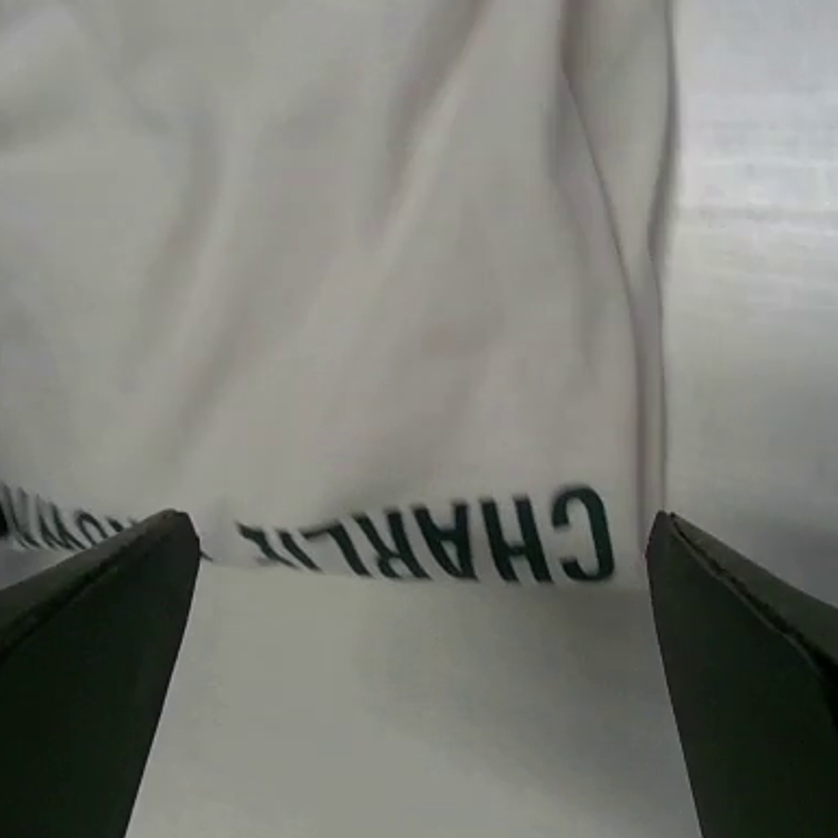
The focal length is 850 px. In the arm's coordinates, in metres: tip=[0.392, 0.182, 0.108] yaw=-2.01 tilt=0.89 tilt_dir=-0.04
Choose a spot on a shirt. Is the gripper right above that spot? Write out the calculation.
Shirt: pixel (305, 233)
Going straight down, the gripper lands at: (556, 484)
Error right in the picture ~ -0.073 m
Error up in the picture ~ 0.066 m
Picture right, in the arm's axes = (cos(yaw), sin(yaw)) = (cos(-2.01), sin(-2.01)) = (-0.425, -0.905)
Picture up, in the arm's axes = (-sin(yaw), cos(yaw)) = (0.905, -0.425)
Move = error right * picture right + error up * picture up = -0.073 * (-0.425, -0.905) + 0.066 * (0.905, -0.425) = (0.091, 0.038) m
Target = tip + move = (0.392, 0.182) + (0.091, 0.038) = (0.483, 0.220) m
Length of the move = sqrt(0.091**2 + 0.038**2) = 0.099 m
Lined up (within 0.02 m)? 0.099 >= 0.02, so no
